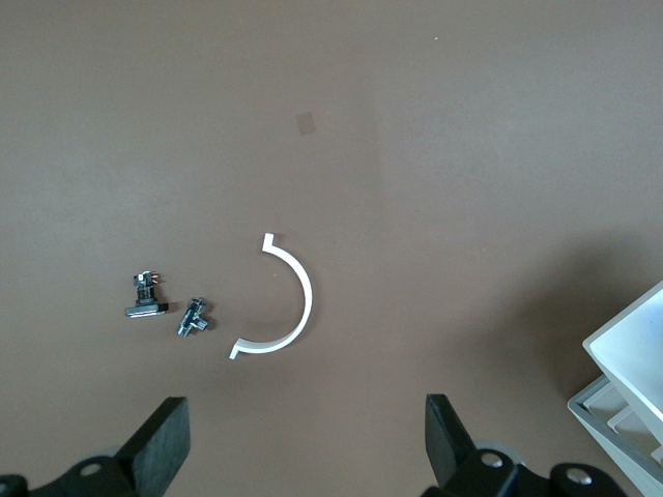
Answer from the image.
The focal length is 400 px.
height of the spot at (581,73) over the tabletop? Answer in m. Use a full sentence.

Relative to the tabletop, the height of the spot at (581,73) is 0.000 m.

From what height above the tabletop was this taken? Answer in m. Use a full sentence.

The camera is 0.591 m above the tabletop.

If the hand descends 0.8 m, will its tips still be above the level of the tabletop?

No

